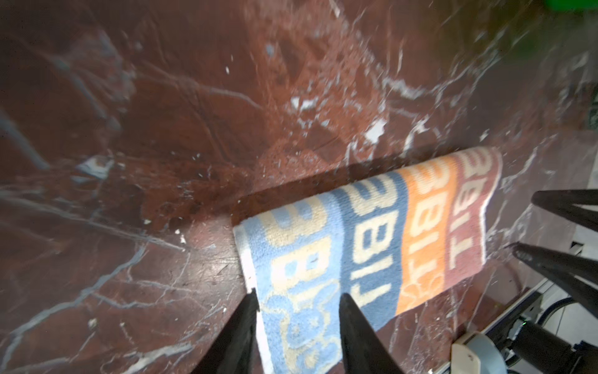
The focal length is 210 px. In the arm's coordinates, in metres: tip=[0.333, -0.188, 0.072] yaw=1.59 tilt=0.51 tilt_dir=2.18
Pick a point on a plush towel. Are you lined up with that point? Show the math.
Plush towel: at (385, 239)
Spot straight below the gripper: (271, 265)
Error right in the image ≈ 0.097 m
Error up in the image ≈ -0.005 m, after correcting for the viewing angle (in raw pixels, the point is above the landing spot)
Image right, in the arm's axes = (cos(yaw), sin(yaw)) = (cos(1.59), sin(1.59)) = (-0.019, 1.000)
Image up, in the arm's axes = (-sin(yaw), cos(yaw)) = (-1.000, -0.019)
Move = error right × image right + error up × image up = 0.097 × (-0.019, 1.000) + (-0.005) × (-1.000, -0.019) = (0.003, 0.097) m
New position = tip + move = (0.333, -0.188) + (0.003, 0.097) = (0.336, -0.091) m
Distance to move = √(0.003² + 0.097²) = 0.097 m
Lined up (within 0.02 m)? 0.097 ≥ 0.02, so no
